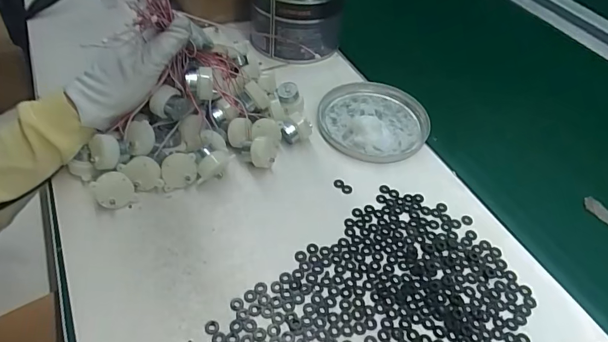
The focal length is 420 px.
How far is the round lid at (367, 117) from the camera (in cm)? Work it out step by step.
Opposite edges: (317, 124), (431, 124)
True span ≈ 13.8 cm
Apparent span = 431 - 317 = 114 px
Depth = focal length * true span / apparent span = 420 * 13.8 / 114 = 50.8 cm
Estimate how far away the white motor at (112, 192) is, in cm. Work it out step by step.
Opposite edges: (94, 198), (132, 183)
True span ≈ 3.9 cm
Apparent span = sqrt((132 - 94)^2 + (198 - 183)^2) = 41 px
Depth = focal length * true span / apparent span = 420 * 3.9 / 41 = 40.0 cm
